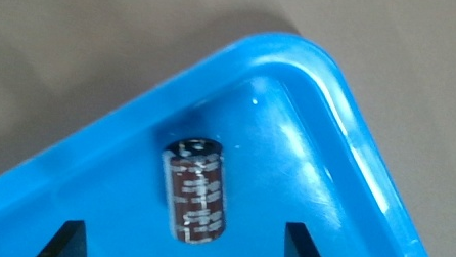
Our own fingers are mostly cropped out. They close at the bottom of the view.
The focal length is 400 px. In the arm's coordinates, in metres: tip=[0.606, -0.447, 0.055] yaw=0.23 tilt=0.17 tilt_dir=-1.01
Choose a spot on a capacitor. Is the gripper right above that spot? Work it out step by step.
Capacitor: pixel (195, 190)
Spot straight below the gripper: (185, 212)
Error right in the picture ≈ 0.005 m
Error up in the picture ≈ 0.012 m
Picture right, in the arm's axes = (cos(yaw), sin(yaw)) = (cos(0.23), sin(0.23)) = (0.974, 0.228)
Picture up, in the arm's axes = (-sin(yaw), cos(yaw)) = (-0.228, 0.974)
Move = error right · picture right + error up · picture up = 0.005 · (0.974, 0.228) + 0.012 · (-0.228, 0.974) = (0.002, 0.013) m
Goal = tip + move = (0.606, -0.447) + (0.002, 0.013) = (0.608, -0.434) m
Length of the move = √(0.002² + 0.013²) = 0.013 m
Lined up (within 0.02 m)? 0.013 < 0.02, so yes
